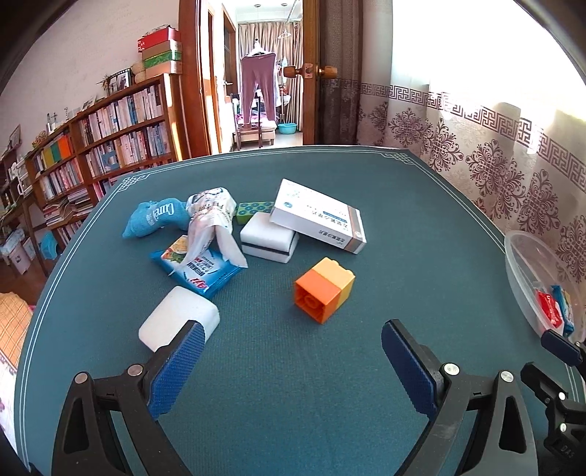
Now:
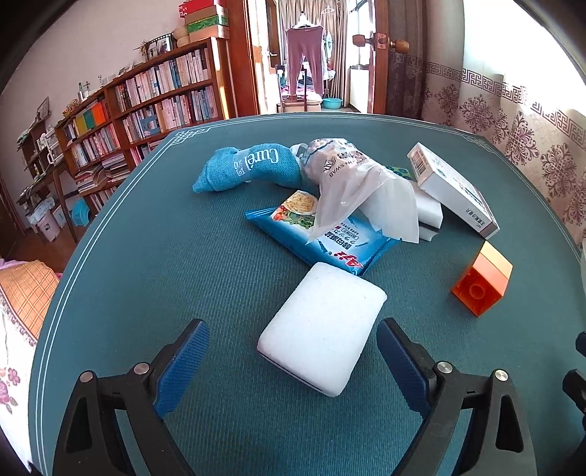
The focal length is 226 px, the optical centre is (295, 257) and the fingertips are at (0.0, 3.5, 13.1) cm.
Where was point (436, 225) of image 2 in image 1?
[285, 250]
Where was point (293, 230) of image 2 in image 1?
[171, 265]
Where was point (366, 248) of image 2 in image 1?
[215, 274]
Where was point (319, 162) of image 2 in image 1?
[192, 213]
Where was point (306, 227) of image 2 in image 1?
[179, 263]
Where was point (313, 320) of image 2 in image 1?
[164, 322]
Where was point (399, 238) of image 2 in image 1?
[237, 265]
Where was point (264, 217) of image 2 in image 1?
[159, 257]
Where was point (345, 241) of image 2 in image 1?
[201, 270]
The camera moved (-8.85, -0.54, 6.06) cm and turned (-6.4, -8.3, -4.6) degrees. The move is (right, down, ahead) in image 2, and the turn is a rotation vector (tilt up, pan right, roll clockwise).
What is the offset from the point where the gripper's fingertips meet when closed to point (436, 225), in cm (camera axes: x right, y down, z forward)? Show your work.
Match in image 1: (285, 250)
Lens distortion: too large to triangulate
Estimated depth ≈ 15.3 cm
Right of the camera ≈ 11.2 cm
Down from the camera ≈ -2.5 cm
From the fingertips = (right, down, depth) - fingertips = (11.2, -2.5, 15.3) - (0.0, 3.5, 13.1) = (11.2, -6.0, 2.2) cm
Is that point where the fingertips would close? no
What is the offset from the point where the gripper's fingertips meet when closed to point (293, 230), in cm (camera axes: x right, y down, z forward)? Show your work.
Match in image 1: (171, 265)
Lens distortion: too large to triangulate
Estimated depth ≈ 15.0 cm
Right of the camera = (x - centre x) * depth / focal length = (293 - 295) * 15.0 / 226 = -0.1 cm
Down from the camera = (y - centre y) * depth / focal length = (230 - 257) * 15.0 / 226 = -1.8 cm
From the fingertips = (right, down, depth) - fingertips = (-0.1, -1.8, 15.0) - (0.0, 3.5, 13.1) = (-0.1, -5.3, 1.9) cm
Is that point where the fingertips would close? no
